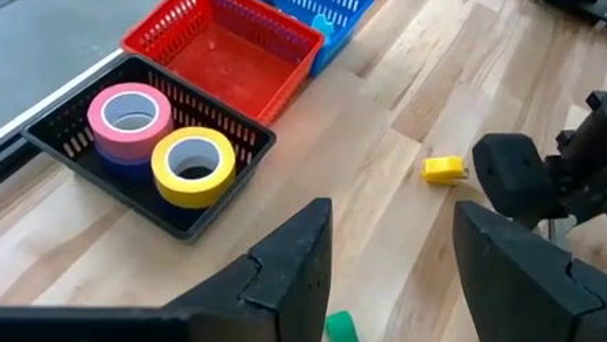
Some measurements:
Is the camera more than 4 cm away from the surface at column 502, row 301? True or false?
true
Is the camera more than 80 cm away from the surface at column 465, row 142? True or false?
false
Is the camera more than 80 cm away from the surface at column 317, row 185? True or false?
false
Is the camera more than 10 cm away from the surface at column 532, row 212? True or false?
true
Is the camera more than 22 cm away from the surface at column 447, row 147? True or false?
true
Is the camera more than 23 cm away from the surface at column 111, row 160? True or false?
true
